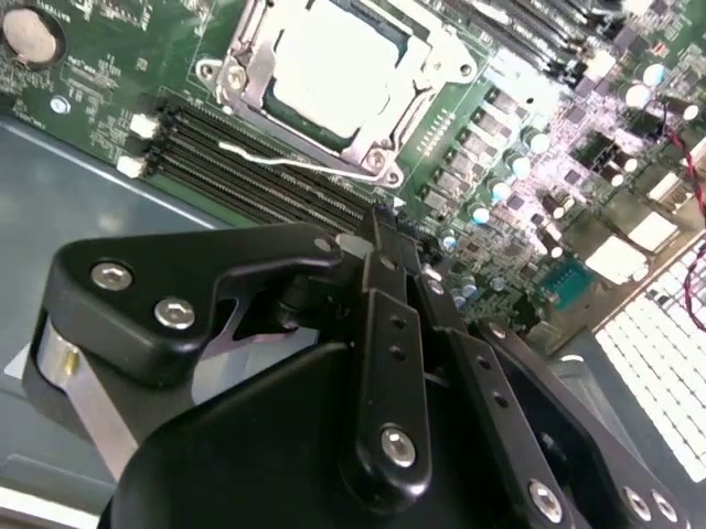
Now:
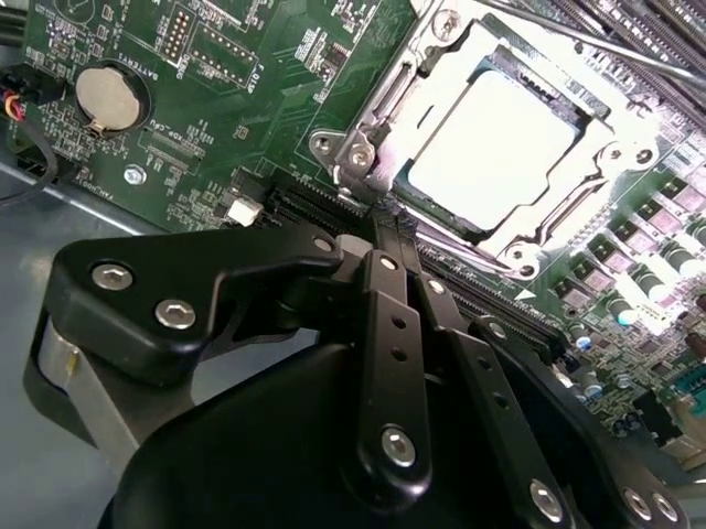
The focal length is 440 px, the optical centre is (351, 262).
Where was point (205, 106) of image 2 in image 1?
[110, 42]
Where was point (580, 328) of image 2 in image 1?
[450, 233]
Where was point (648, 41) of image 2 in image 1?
out of view
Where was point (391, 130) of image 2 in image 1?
[253, 53]
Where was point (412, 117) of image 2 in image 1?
[268, 41]
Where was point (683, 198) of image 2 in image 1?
[500, 104]
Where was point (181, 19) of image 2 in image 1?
out of view
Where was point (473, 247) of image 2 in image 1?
[339, 155]
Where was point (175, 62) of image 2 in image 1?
[82, 5]
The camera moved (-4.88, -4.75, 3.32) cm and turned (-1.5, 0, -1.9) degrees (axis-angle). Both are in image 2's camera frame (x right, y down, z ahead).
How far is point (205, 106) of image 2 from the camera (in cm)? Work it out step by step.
Same point in image 1: (110, 42)
Lens distortion: small
Corrected for the turn = (110, 42) rotated by (1.5, 0, 1.9) degrees = (114, 19)
Parallax in x = 114 − 205 = -91 px
Pixels from centre = 114 − 351 = -237 px
Depth = (focal length × move right − pixels from centre × move ahead) ÷ parallax = (440 × (-4.88) − (-237) × 3.32) ÷ (-91) = (-2147.2 − (-786.84)) ÷ (-91) = -1360.36 ÷ (-91) = 14.9 cm
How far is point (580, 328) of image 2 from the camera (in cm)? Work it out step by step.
Same point in image 1: (450, 233)
Lens distortion: small
Corrected for the turn = (450, 233) rotated by (1.5, 0, 1.9) degrees = (451, 225)
Parallax in x = 451 − 580 = -129 px
Pixels from centre = 451 − 351 = 100 px
Depth = (focal length × move right − pixels from centre × move ahead) ÷ parallax = (440 × (-4.88) − 100 × 3.32) ÷ (-129) = (-2147.2 − 332) ÷ (-129) = -2479.2 ÷ (-129) = 19.2 cm
